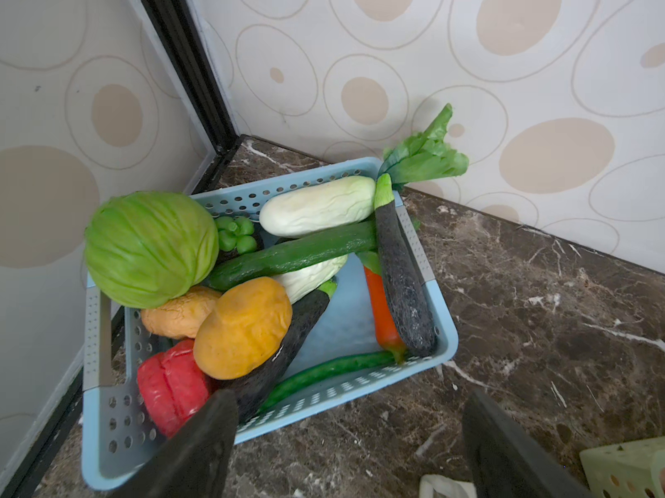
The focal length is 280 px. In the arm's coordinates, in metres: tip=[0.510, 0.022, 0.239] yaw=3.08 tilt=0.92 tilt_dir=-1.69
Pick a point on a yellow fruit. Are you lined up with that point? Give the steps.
Yellow fruit: pixel (242, 333)
Going straight down, the gripper lands at: (332, 401)
Offset right in the picture ≈ -0.073 m
Offset up in the picture ≈ 0.047 m
Picture right, in the arm's axes = (cos(yaw), sin(yaw)) = (cos(3.08), sin(3.08)) = (-0.998, 0.062)
Picture up, in the arm's axes = (-sin(yaw), cos(yaw)) = (-0.062, -0.998)
Move = offset right * picture right + offset up * picture up = -0.073 * (-0.998, 0.062) + 0.047 * (-0.062, -0.998) = (0.070, -0.051) m
Goal = tip + move = (0.510, 0.022) + (0.070, -0.051) = (0.580, -0.029) m
Length of the move = sqrt(0.070^2 + (-0.051)^2) = 0.087 m
Lined up (within 0.02 m)? 0.087 >= 0.02, so no
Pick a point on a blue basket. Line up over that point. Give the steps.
Blue basket: pixel (123, 440)
Going straight down, the gripper lands at: (332, 401)
Offset right in the picture ≈ -0.161 m
Offset up in the picture ≈ -0.023 m
Picture right, in the arm's axes = (cos(yaw), sin(yaw)) = (cos(3.08), sin(3.08)) = (-0.998, 0.062)
Picture up, in the arm's axes = (-sin(yaw), cos(yaw)) = (-0.062, -0.998)
Move = offset right * picture right + offset up * picture up = -0.161 * (-0.998, 0.062) + (-0.023) * (-0.062, -0.998) = (0.162, 0.013) m
Goal = tip + move = (0.510, 0.022) + (0.162, 0.013) = (0.672, 0.035) m
Length of the move = sqrt(0.162^2 + 0.013^2) = 0.163 m
Lined up already (within 0.02 m)? 0.163 >= 0.02, so no
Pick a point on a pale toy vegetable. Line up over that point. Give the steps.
Pale toy vegetable: pixel (303, 211)
Going straight down, the gripper lands at: (332, 401)
Offset right in the picture ≈ -0.033 m
Offset up in the picture ≈ 0.161 m
Picture right, in the arm's axes = (cos(yaw), sin(yaw)) = (cos(3.08), sin(3.08)) = (-0.998, 0.062)
Picture up, in the arm's axes = (-sin(yaw), cos(yaw)) = (-0.062, -0.998)
Move = offset right * picture right + offset up * picture up = -0.033 * (-0.998, 0.062) + 0.161 * (-0.062, -0.998) = (0.023, -0.163) m
Goal = tip + move = (0.510, 0.022) + (0.023, -0.163) = (0.533, -0.141) m
Length of the move = sqrt(0.023^2 + (-0.163)^2) = 0.165 m
Lined up already (within 0.02 m)? 0.165 >= 0.02, so no
